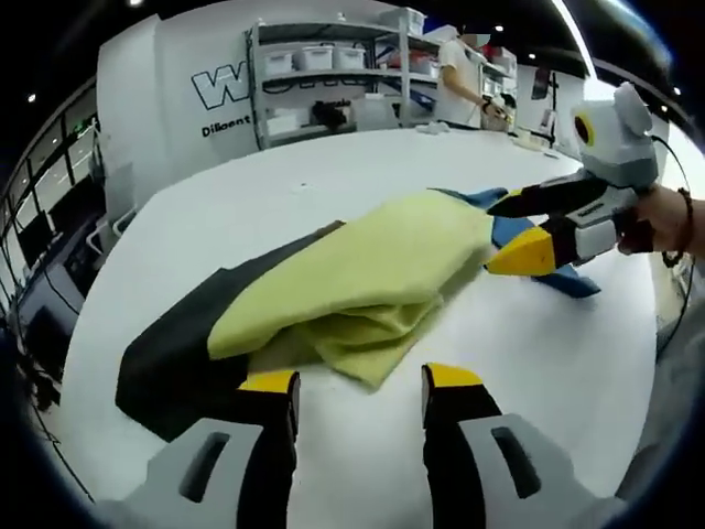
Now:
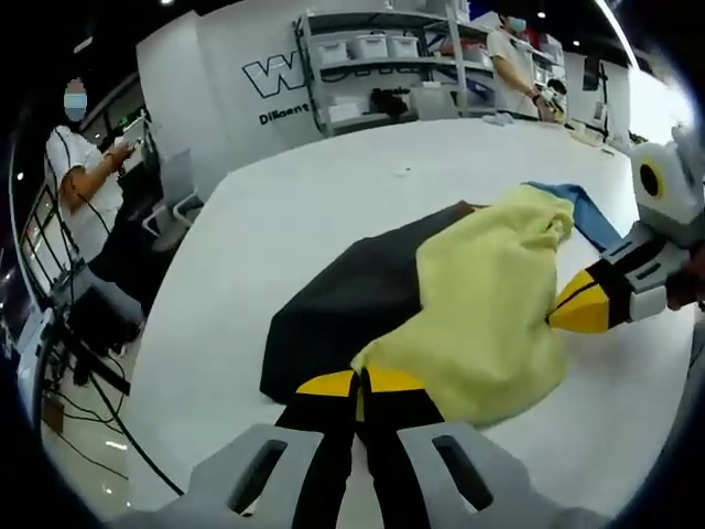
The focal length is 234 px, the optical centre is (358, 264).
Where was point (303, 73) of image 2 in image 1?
[248, 84]
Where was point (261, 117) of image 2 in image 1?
[204, 129]
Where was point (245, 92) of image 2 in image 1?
[190, 103]
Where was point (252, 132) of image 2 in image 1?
[194, 145]
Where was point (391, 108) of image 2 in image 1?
[330, 120]
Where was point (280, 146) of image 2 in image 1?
[220, 159]
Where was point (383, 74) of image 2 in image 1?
[328, 86]
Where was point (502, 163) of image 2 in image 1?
[414, 171]
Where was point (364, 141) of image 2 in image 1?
[281, 156]
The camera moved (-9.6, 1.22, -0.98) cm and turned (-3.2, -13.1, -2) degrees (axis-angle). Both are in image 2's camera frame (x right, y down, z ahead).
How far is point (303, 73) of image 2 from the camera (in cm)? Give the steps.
Match in image 1: (248, 84)
Lens distortion: too large to triangulate
Depth: about 178.7 cm
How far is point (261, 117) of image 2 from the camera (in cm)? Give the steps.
Match in image 1: (204, 129)
Lens distortion: too large to triangulate
Depth: about 192.5 cm
